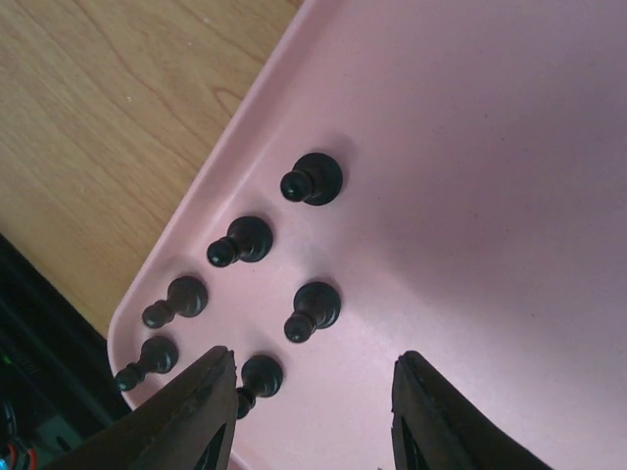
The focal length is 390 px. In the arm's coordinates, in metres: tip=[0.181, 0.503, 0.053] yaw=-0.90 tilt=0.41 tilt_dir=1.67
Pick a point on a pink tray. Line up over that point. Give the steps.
Pink tray: at (471, 117)
Spot straight below the gripper: (353, 316)
Offset right in the picture ≈ 0.031 m
Offset up in the picture ≈ 0.063 m
Picture right, in the arm's axes = (cos(yaw), sin(yaw)) = (cos(-0.90), sin(-0.90)) = (0.622, -0.783)
Picture up, in the arm's axes = (-sin(yaw), cos(yaw)) = (0.783, 0.622)
Move = offset right × picture right + offset up × picture up = 0.031 × (0.622, -0.783) + 0.063 × (0.783, 0.622) = (0.069, 0.015) m
Target = tip + move = (0.181, 0.503) + (0.069, 0.015) = (0.250, 0.518) m
Distance to move = √(0.069² + 0.015²) = 0.071 m
Already lined up (within 0.02 m)? 0.071 ≥ 0.02, so no
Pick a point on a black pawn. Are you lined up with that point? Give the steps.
Black pawn: at (316, 299)
Spot straight below the gripper: (353, 316)
Offset right in the picture ≈ -0.010 m
Offset up in the picture ≈ 0.008 m
Picture right, in the arm's axes = (cos(yaw), sin(yaw)) = (cos(-0.90), sin(-0.90)) = (0.622, -0.783)
Picture up, in the arm's axes = (-sin(yaw), cos(yaw)) = (0.783, 0.622)
Move = offset right × picture right + offset up × picture up = -0.010 × (0.622, -0.783) + 0.008 × (0.783, 0.622) = (0.000, 0.013) m
Target = tip + move = (0.181, 0.503) + (0.000, 0.013) = (0.181, 0.516) m
Distance to move = √(0.000² + 0.013²) = 0.013 m
Lined up (within 0.02 m)? 0.013 < 0.02, so yes
